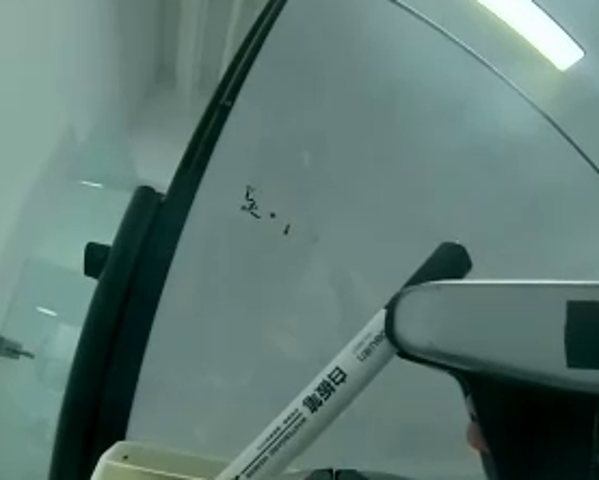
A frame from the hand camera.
A straight line from the surface at (409,383) to the surface at (40,392) would be 7.0 feet long.
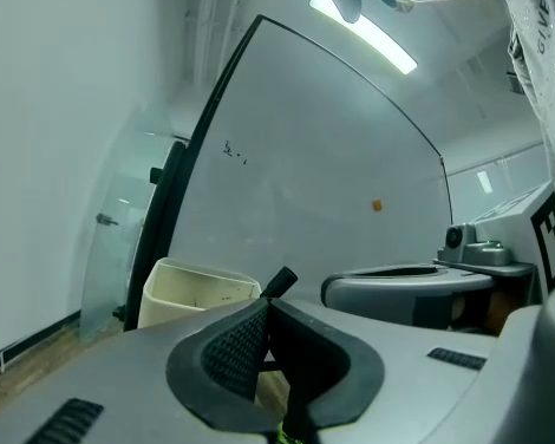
A straight line from the surface at (111,302) to the surface at (292,311) would be 7.9 feet long.
